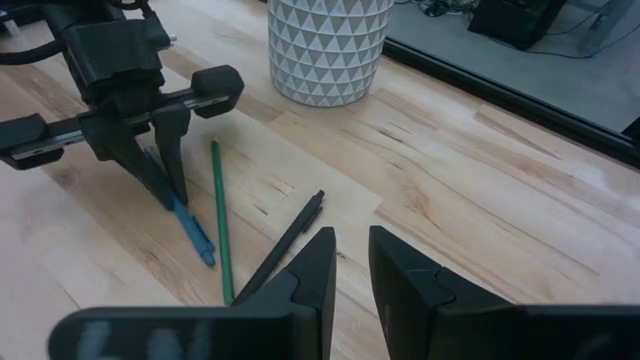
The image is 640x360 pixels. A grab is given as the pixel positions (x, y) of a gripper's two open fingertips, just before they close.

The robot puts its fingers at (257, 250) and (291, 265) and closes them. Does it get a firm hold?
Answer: Yes

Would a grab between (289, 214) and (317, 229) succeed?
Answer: Yes

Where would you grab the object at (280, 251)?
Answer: [[267, 223], [312, 254]]

